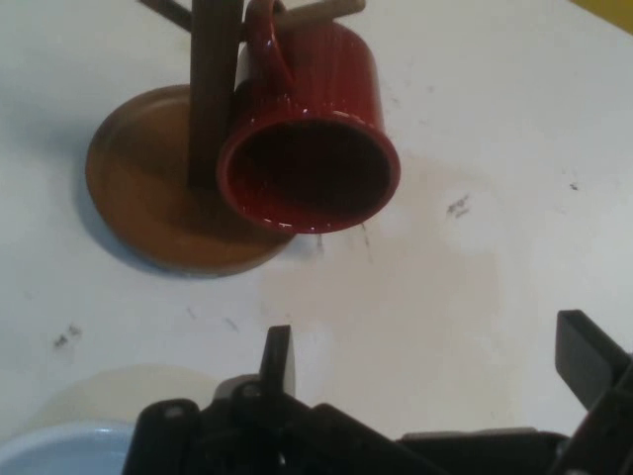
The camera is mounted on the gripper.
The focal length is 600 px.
Q: Roughly how far is the spot at <574, 269> from the spot at <197, 359> in the actual scene, in inches?
A: Roughly 10.7 inches
Q: Roughly how far is the spot at <442, 407> from the spot at <489, 20> in the actual scene, in inches?
A: Roughly 14.5 inches
Q: Roughly how far is the spot at <326, 146> from the spot at <132, 127> in the actual scene, in inches?
A: Roughly 5.1 inches
Q: Need depth of the spot at <574, 269> from the camera. Answer in inches.
A: Roughly 17.0 inches
